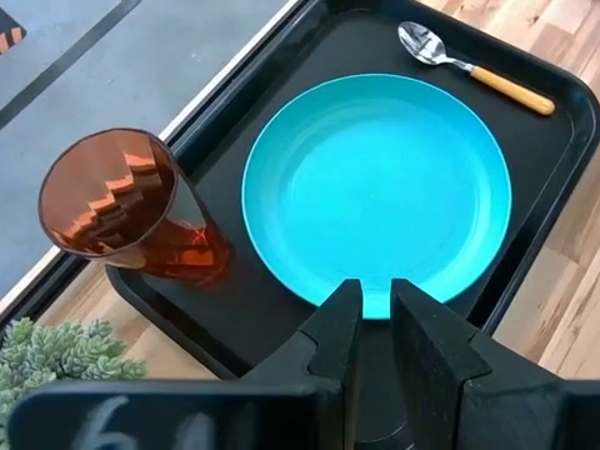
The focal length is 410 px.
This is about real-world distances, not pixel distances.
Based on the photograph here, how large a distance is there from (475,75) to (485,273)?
229 mm

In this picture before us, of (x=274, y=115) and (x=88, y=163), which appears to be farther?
(x=274, y=115)

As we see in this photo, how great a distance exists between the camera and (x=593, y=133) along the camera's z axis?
0.380 m

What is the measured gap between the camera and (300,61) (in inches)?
19.05

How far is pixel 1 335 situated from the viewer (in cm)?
39.3

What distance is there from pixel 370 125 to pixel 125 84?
152.1 cm

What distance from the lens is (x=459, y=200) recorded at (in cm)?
39.0

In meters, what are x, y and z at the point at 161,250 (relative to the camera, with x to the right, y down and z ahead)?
(-0.092, 0.017, 0.283)

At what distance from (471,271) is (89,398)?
0.354m

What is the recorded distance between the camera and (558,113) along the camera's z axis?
41.6 cm

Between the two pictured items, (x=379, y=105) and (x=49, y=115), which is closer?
(x=379, y=105)

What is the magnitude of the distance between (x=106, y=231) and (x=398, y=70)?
350mm

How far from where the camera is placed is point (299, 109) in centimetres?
42.6

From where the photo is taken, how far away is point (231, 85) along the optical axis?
46.2cm

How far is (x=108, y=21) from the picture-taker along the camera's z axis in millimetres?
1820

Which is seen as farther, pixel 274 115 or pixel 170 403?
pixel 274 115

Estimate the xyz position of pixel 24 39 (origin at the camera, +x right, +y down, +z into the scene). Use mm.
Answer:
(-1159, -786, 1842)

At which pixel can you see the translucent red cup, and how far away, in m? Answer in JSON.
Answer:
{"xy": [128, 205], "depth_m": 0.325}
